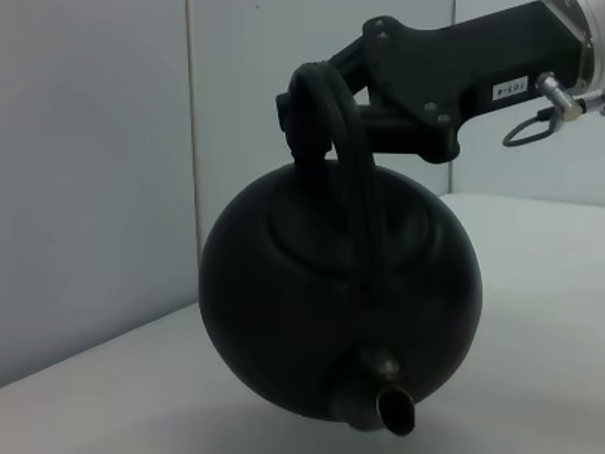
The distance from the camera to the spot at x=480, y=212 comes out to 89.4 cm.
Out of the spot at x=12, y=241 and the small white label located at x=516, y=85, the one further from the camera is the spot at x=12, y=241.
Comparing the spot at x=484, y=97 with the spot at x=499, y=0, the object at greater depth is the spot at x=499, y=0.
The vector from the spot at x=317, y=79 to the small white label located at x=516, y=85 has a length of 9.7 cm.
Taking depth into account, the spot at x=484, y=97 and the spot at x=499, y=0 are 53.4 cm apart.
